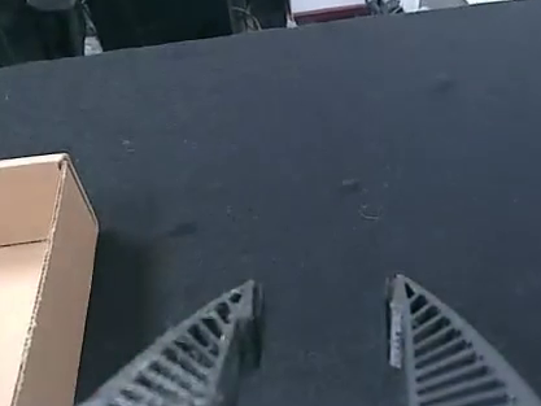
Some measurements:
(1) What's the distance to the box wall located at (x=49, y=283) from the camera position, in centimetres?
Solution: 27.8 cm
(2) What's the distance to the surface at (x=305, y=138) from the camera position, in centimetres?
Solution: 41.8 cm
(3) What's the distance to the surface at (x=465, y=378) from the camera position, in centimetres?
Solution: 9.5 cm
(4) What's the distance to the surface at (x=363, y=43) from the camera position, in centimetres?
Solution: 49.1 cm
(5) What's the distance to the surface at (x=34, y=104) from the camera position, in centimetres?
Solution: 48.1 cm
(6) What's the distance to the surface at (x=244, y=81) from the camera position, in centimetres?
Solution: 47.0 cm
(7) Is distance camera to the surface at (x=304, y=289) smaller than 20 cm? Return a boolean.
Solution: False
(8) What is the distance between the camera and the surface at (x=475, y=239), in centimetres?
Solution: 34.2 cm
